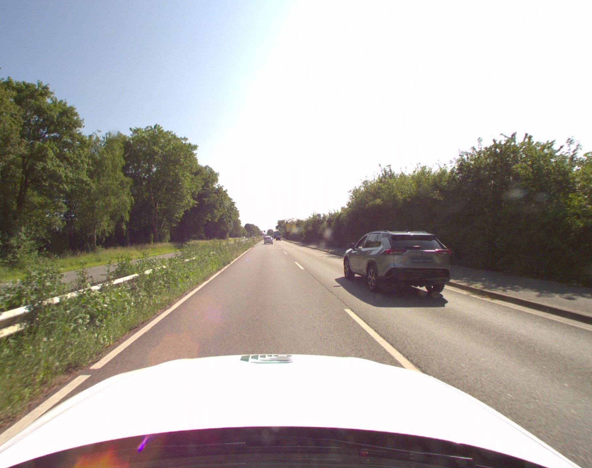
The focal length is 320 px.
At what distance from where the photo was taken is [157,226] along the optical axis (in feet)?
150

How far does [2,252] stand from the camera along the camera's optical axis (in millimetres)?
16624

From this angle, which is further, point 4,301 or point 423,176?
point 423,176

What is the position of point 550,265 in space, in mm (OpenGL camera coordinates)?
(7386, -905, -10224)

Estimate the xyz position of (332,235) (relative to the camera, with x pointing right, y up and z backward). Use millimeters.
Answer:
(4386, -163, -41160)

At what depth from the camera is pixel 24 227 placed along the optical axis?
18.9 metres

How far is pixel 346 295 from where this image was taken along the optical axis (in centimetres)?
809

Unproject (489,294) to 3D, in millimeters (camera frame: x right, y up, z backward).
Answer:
(4939, -1542, -8804)

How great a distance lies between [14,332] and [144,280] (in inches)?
146

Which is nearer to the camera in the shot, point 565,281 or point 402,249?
point 402,249

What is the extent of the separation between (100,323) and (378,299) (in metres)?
5.84

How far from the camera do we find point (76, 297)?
14.8 ft

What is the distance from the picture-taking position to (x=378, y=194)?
24530mm

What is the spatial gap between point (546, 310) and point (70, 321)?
8.75m

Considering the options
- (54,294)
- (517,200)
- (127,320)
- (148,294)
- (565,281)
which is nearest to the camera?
(54,294)

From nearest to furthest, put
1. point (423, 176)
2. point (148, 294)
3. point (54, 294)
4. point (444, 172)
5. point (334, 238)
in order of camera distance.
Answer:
point (54, 294) → point (148, 294) → point (444, 172) → point (423, 176) → point (334, 238)

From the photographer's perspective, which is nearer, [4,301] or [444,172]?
[4,301]

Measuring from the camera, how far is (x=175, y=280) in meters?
7.85

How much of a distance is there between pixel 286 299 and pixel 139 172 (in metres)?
38.3

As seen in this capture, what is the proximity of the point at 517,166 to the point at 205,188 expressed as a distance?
50055 mm

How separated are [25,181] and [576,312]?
2747 centimetres

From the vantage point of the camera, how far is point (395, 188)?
19703 mm

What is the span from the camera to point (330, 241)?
1659 inches
